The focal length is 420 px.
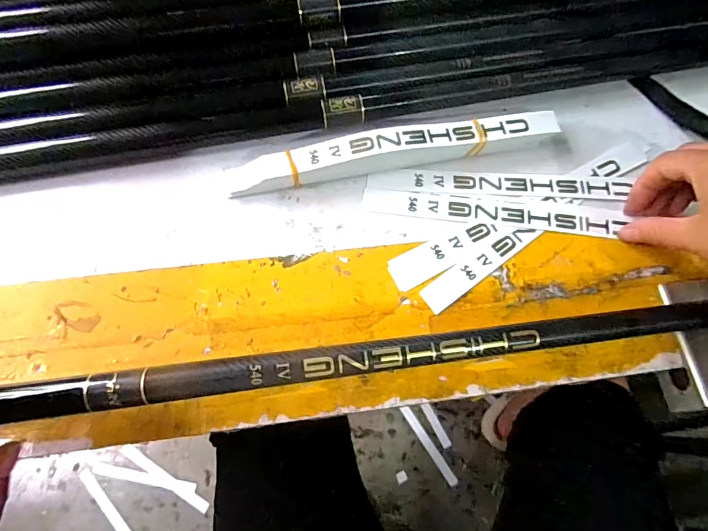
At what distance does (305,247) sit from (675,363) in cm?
26.4

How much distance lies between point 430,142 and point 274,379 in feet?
0.65

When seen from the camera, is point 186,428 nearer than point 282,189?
Yes

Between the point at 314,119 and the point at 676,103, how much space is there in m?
0.30

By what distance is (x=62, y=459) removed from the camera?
0.89 metres

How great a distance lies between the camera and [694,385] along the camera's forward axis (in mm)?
272

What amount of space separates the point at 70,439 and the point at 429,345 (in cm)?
22.6

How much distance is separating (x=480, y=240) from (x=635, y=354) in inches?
4.99

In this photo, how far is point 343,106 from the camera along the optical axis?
0.32m

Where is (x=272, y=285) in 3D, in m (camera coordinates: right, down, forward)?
(-0.057, 0.014, 0.291)

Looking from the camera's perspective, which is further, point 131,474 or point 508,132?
point 131,474

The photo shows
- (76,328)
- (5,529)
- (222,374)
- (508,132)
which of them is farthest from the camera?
(5,529)

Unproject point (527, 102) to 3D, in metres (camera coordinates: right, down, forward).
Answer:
(0.146, -0.136, 0.349)

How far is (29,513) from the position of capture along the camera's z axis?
85.7cm

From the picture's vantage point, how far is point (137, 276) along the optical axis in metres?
0.29

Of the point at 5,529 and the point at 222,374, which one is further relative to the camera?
the point at 5,529

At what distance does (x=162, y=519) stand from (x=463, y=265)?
35.47 inches

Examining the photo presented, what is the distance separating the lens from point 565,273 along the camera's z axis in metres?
0.30

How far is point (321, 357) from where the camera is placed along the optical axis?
23.9 cm

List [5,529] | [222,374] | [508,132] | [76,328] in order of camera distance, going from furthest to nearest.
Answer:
[5,529], [508,132], [76,328], [222,374]

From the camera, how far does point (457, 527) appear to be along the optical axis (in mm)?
854

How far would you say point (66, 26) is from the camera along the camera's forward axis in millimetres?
319

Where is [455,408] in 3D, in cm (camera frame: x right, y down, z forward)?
(22.7, 32.0, 93.4)
